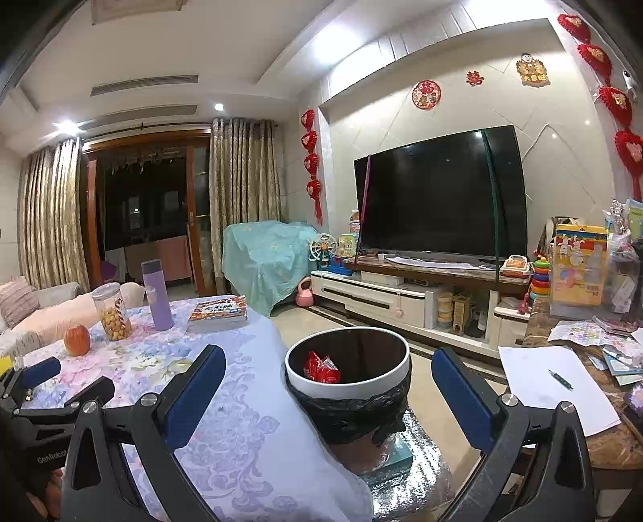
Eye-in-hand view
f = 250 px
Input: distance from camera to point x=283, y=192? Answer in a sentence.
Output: The distance from the camera to point x=283, y=192 is 3085 millimetres.
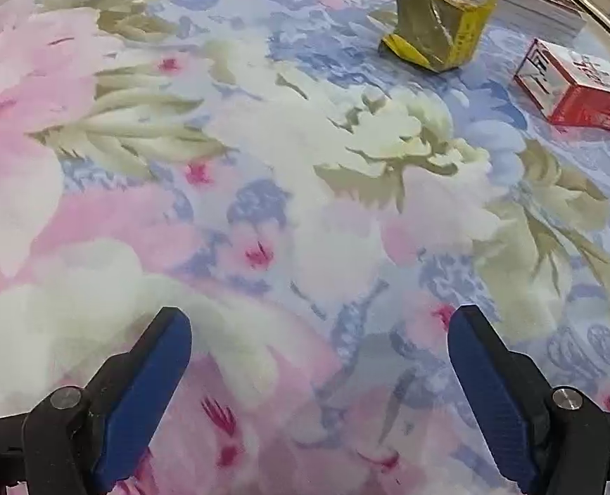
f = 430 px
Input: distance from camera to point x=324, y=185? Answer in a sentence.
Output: The distance from the camera to point x=324, y=185 is 153 millimetres.
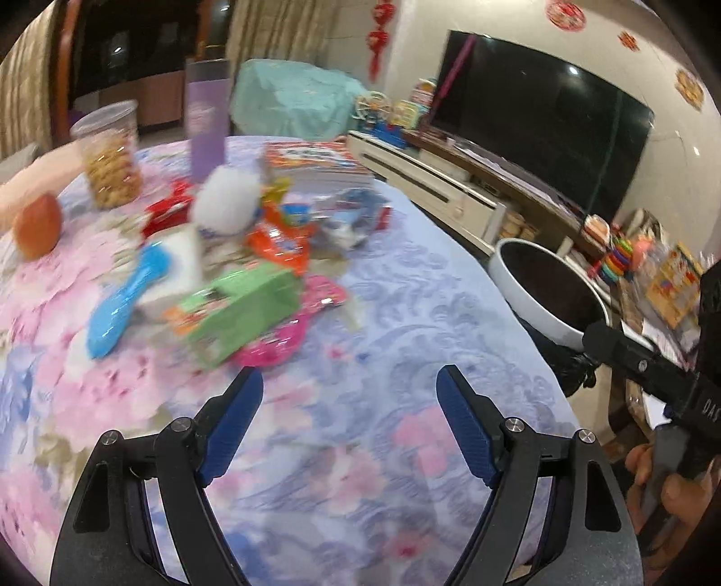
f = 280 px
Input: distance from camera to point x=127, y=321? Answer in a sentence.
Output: The distance from the camera to point x=127, y=321 is 171 millimetres.
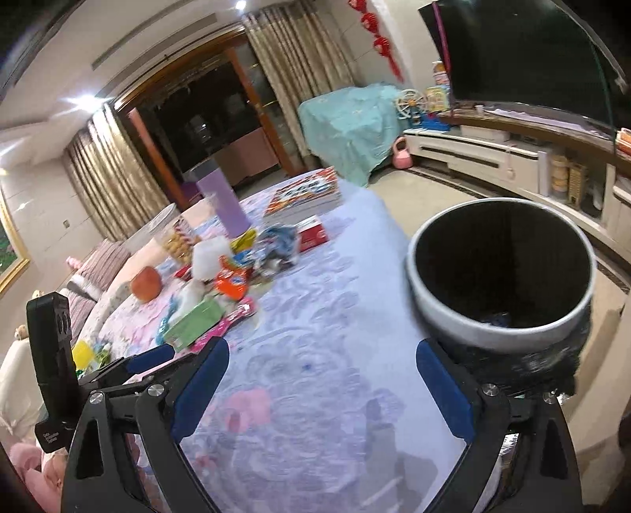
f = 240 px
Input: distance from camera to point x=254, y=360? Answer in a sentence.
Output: The distance from the camera to point x=254, y=360 is 234 millimetres.
